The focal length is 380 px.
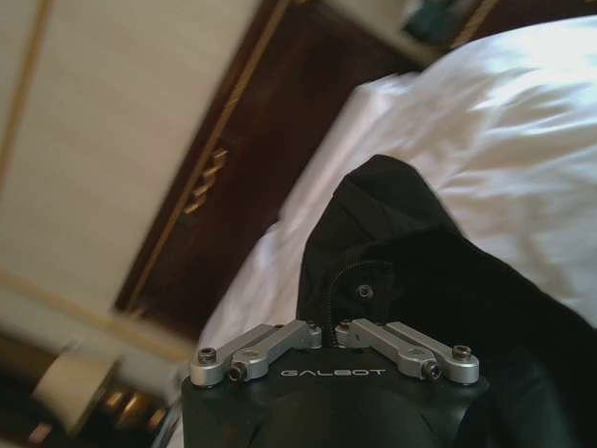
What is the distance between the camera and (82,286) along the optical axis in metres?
2.135

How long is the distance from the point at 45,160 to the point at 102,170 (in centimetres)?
26.9

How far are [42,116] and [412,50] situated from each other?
1.654 meters

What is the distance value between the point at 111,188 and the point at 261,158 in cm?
77.0

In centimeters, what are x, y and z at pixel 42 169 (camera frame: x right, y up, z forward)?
(-123.7, 26.4, 184.2)

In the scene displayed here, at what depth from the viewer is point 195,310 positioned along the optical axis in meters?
2.208

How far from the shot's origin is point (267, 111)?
5.563 ft

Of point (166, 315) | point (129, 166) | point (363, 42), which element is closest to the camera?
point (363, 42)

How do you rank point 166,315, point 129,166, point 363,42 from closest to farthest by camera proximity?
1. point 363,42
2. point 129,166
3. point 166,315

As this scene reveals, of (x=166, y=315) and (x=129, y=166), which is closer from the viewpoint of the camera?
(x=129, y=166)

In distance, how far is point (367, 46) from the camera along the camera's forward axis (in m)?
1.546

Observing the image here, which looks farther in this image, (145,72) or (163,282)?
(163,282)

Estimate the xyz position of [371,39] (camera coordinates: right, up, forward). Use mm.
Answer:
(294, 745, 1533)

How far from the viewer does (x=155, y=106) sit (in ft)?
5.575

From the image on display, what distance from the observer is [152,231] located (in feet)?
6.446

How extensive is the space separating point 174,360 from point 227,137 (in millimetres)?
1457

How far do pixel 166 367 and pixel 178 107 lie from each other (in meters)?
1.603

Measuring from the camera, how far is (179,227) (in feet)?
6.409

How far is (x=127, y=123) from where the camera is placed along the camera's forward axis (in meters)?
1.738

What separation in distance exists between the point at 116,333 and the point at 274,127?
1585 mm

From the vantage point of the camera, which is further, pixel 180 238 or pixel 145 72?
pixel 180 238

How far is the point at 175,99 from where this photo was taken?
1.688 m

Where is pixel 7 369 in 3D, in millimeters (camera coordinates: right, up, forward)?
(-1713, -856, 2227)
